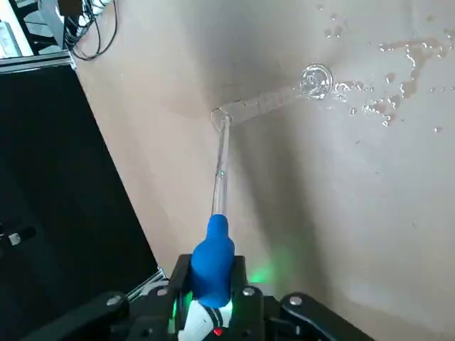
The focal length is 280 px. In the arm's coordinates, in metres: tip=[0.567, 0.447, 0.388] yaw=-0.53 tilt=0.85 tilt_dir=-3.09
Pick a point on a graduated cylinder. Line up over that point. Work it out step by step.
Graduated cylinder: pixel (266, 104)
Where the gripper would land: (408, 107)
Offset right in the image ~ -0.145 m
Offset up in the image ~ 0.008 m
Image right, in the arm's axes = (cos(yaw), sin(yaw)) = (cos(-0.53), sin(-0.53)) = (0.863, -0.506)
Image up, in the arm's axes = (-sin(yaw), cos(yaw)) = (0.506, 0.863)
Move = offset right * image right + offset up * image up = -0.145 * (0.863, -0.506) + 0.008 * (0.506, 0.863) = (-0.121, 0.080) m
New position = tip + move = (0.567, 0.447) + (-0.121, 0.080) = (0.446, 0.527) m
Length of the move = sqrt((-0.121)**2 + 0.080**2) = 0.145 m
Already lined up (within 0.02 m)? 0.145 >= 0.02, so no
